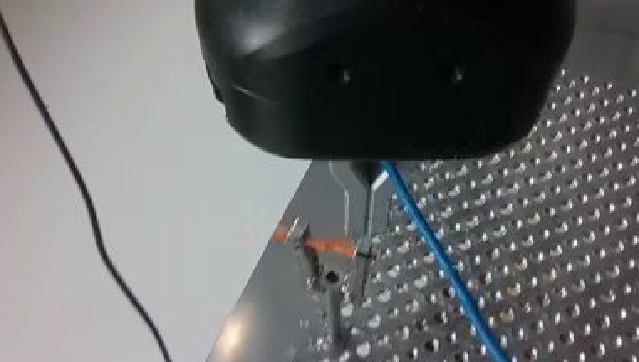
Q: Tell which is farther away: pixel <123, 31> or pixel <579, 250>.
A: Pixel <123, 31>.
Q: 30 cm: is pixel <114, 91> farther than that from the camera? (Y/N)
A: Y.
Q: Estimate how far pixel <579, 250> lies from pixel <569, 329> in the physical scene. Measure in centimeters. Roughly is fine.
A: 6 cm.
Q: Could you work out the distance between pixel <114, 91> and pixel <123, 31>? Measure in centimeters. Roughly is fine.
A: 8 cm.
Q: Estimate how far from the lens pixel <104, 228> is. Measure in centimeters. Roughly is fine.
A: 39 cm.
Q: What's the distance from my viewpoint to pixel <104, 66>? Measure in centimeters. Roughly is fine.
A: 48 cm.
